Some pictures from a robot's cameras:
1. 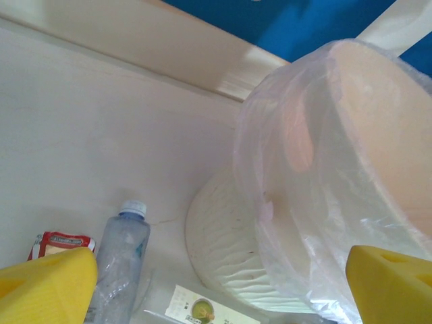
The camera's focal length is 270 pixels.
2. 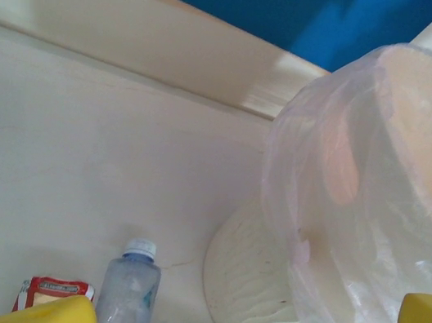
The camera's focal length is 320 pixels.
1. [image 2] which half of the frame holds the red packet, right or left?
left
